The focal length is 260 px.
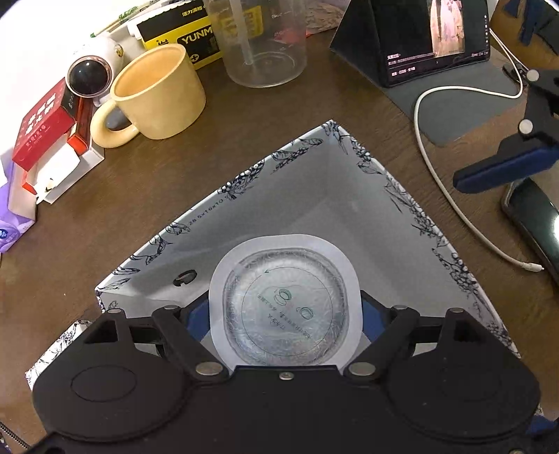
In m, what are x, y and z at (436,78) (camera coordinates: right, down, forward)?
(0.197, -0.199, 0.257)

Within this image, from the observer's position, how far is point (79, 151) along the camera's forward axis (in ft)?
0.73

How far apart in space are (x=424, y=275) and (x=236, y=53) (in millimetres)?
260

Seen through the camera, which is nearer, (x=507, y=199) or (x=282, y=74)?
(x=507, y=199)

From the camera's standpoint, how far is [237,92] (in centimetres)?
27.0

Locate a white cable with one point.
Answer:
[433, 170]

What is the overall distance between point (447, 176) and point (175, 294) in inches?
10.16

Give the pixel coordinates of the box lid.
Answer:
[59,349]

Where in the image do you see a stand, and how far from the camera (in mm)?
(362, 49), 237 mm

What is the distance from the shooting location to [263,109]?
257 millimetres

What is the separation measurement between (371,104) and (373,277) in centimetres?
18.3

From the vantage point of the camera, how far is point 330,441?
0.122ft

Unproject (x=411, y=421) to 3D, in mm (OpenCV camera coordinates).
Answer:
(26, 40, 39)

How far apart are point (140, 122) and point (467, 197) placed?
338 millimetres

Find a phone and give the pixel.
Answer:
(535,213)

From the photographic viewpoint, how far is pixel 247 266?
0.12 meters

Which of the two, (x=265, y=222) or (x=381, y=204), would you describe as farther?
(x=265, y=222)

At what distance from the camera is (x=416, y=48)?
22.1cm

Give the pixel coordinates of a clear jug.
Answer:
(262, 38)

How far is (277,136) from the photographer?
0.797 feet

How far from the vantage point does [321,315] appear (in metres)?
0.12

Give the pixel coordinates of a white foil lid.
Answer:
(285,302)

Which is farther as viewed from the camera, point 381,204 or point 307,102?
point 307,102
